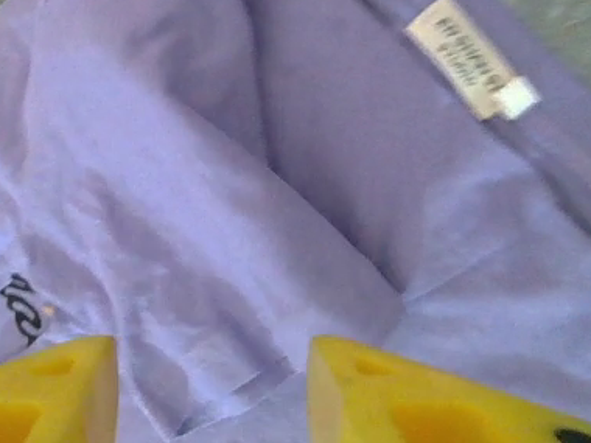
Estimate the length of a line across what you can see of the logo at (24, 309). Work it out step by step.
Actual span ≈ 2.9 cm
Edges: (10, 280), (38, 336)
Span in the image = √((38 − 10)² + (336 − 280)²) = 63 px
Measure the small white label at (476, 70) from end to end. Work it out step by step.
Actual span ≈ 4.5 cm
Edges: (423, 11), (516, 115)
Span in the image = √((516 − 423)² + (115 − 11)²) = 140 px
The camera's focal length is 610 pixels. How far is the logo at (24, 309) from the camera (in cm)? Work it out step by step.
Depth = focal length × actual span ÷ span in the image = 610 × 2.9 ÷ 63 = 28.1 cm
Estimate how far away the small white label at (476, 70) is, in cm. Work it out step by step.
Depth = focal length × actual span ÷ span in the image = 610 × 4.5 ÷ 140 = 19.6 cm
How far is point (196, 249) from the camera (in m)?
0.230
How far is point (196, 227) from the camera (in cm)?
22.4
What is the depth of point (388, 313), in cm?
20.3
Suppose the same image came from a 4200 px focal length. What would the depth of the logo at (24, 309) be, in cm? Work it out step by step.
Depth = focal length × actual span ÷ span in the image = 4200 × 2.9 ÷ 63 = 193.3 cm
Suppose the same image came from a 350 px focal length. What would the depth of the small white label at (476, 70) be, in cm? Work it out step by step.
Depth = focal length × actual span ÷ span in the image = 350 × 4.5 ÷ 140 = 11.2 cm
